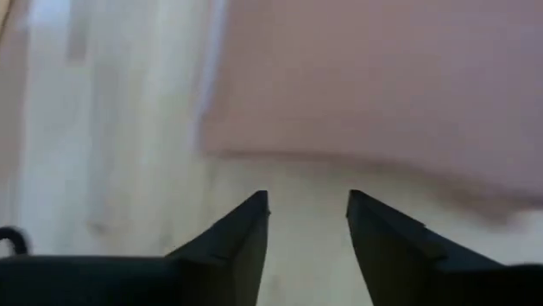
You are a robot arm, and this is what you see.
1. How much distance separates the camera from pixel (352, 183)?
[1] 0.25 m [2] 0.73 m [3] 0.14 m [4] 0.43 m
3
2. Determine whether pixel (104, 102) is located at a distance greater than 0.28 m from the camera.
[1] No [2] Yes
1
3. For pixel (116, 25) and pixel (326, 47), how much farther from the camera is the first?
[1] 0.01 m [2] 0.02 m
2
